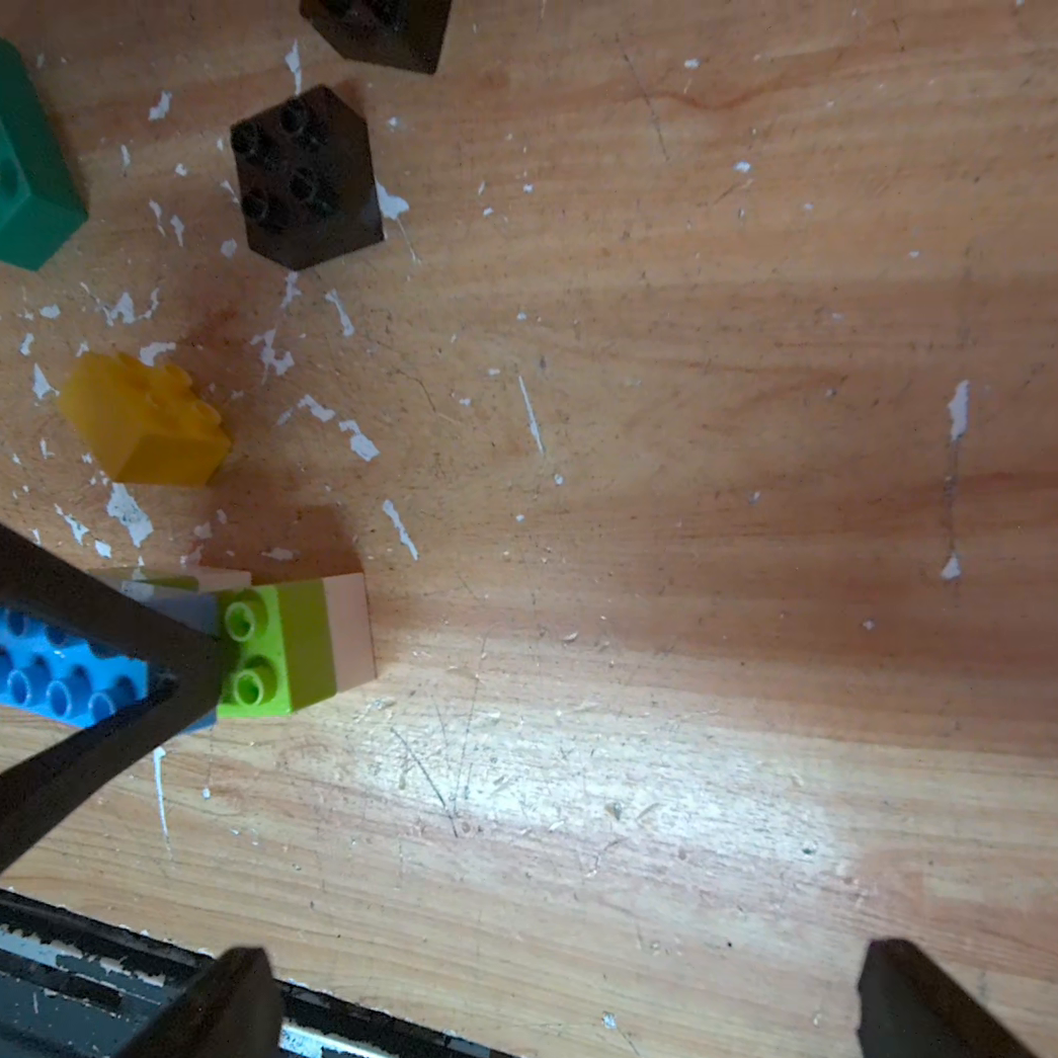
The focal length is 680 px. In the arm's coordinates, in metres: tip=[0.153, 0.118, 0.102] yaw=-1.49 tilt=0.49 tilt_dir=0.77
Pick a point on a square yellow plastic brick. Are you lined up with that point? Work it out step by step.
Square yellow plastic brick: at (152, 432)
Going straight down, the gripper lands at: (684, 764)
Offset right in the picture ≈ -0.148 m
Offset up in the picture ≈ 0.083 m
Picture right, in the arm's axes = (cos(yaw), sin(yaw)) = (cos(-1.49), sin(-1.49)) = (0.081, -0.997)
Picture up, in the arm's axes = (-sin(yaw), cos(yaw)) = (0.997, 0.081)
Move = offset right · picture right + offset up · picture up = -0.148 · (0.081, -0.997) + 0.083 · (0.997, 0.081) = (0.071, 0.154) m
Target = tip + move = (0.153, 0.118) + (0.071, 0.154) = (0.224, 0.272) m
Distance to move = √(0.071² + 0.154²) = 0.170 m
Lined up (within 0.02 m)? 0.170 ≥ 0.02, so no
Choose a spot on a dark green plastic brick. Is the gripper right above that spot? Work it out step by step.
Dark green plastic brick: at (10, 183)
Going straight down, the gripper lands at: (684, 764)
Offset right in the picture ≈ -0.215 m
Offset up in the picture ≈ 0.159 m
Picture right, in the arm's axes = (cos(yaw), sin(yaw)) = (cos(-1.49), sin(-1.49)) = (0.081, -0.997)
Picture up, in the arm's axes = (-sin(yaw), cos(yaw)) = (0.997, 0.081)
Move = offset right · picture right + offset up · picture up = -0.215 · (0.081, -0.997) + 0.159 · (0.997, 0.081) = (0.141, 0.227) m
Target = tip + move = (0.153, 0.118) + (0.141, 0.227) = (0.294, 0.345) m
Distance to move = √(0.141² + 0.227²) = 0.267 m
Lined up (within 0.02 m)? 0.267 ≥ 0.02, so no
